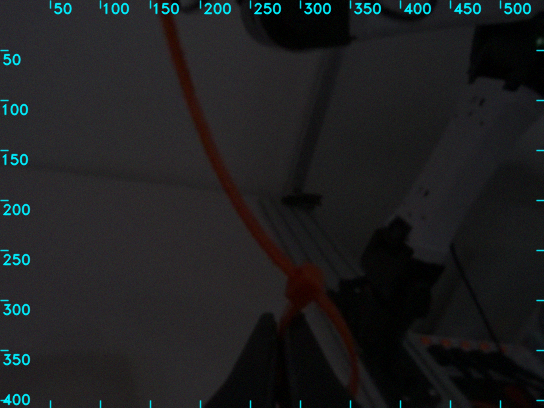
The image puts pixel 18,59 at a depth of 65.4cm.
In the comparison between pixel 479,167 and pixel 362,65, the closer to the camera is pixel 479,167.
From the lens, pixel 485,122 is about 32.5cm away.
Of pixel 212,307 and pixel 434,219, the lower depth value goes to pixel 434,219.
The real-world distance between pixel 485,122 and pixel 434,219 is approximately 10.8cm.
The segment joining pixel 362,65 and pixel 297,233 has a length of 46.6cm.
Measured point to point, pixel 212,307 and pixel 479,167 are 38.7cm apart.
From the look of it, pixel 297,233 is 71.7cm from the camera.
